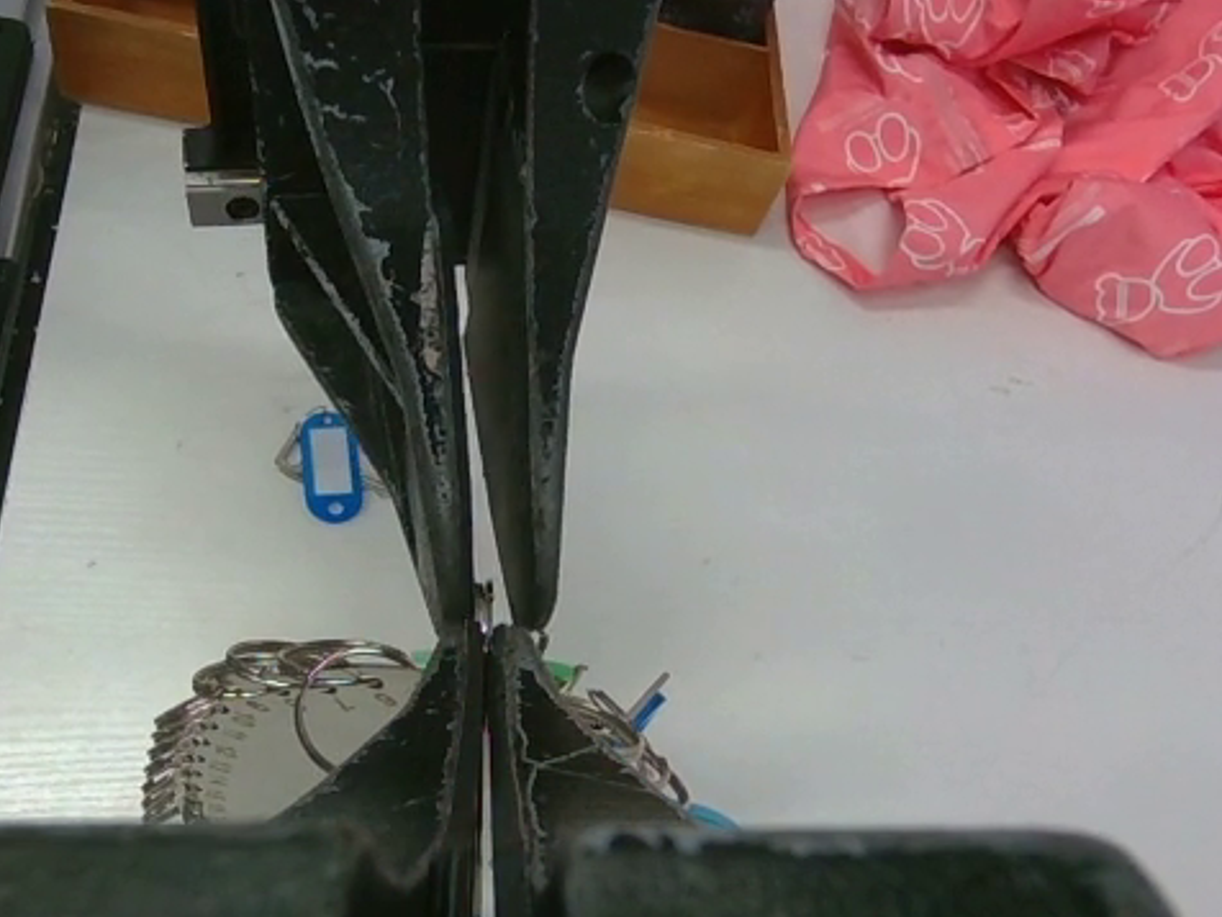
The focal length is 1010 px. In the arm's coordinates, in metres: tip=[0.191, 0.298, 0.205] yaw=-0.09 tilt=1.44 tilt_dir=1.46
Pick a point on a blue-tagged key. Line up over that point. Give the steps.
Blue-tagged key: pixel (335, 486)
Going straight down, the gripper lands at: (361, 905)
Gap right in the picture ≈ -0.022 m
Gap up in the picture ≈ 0.152 m
Picture right, in the arm's axes = (cos(yaw), sin(yaw)) = (cos(-0.09), sin(-0.09)) = (0.996, -0.090)
Picture up, in the arm's axes = (-sin(yaw), cos(yaw)) = (0.090, 0.996)
Move = gap right × picture right + gap up × picture up = -0.022 × (0.996, -0.090) + 0.152 × (0.090, 0.996) = (-0.008, 0.153) m
New position = tip + move = (0.191, 0.298) + (-0.008, 0.153) = (0.183, 0.451) m
Distance to move = √((-0.008)² + 0.153²) = 0.153 m
Lined up to begin with (within 0.02 m)? 0.153 ≥ 0.02, so no
